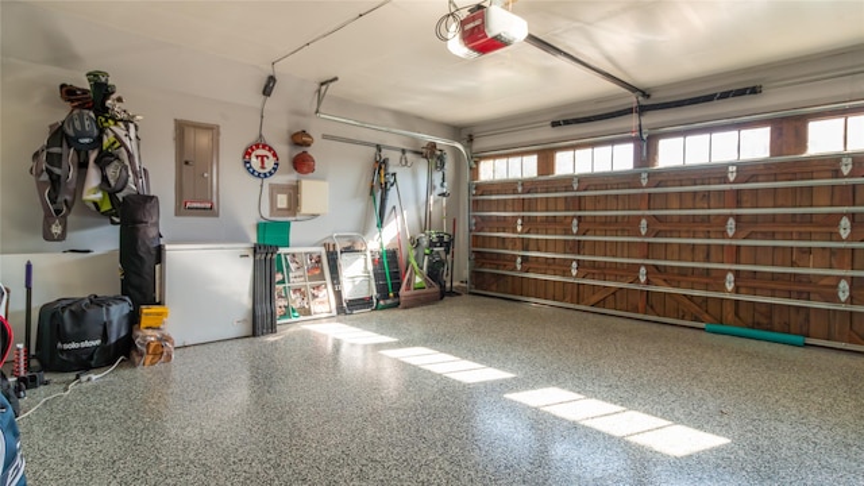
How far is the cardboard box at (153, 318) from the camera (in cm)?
373.8
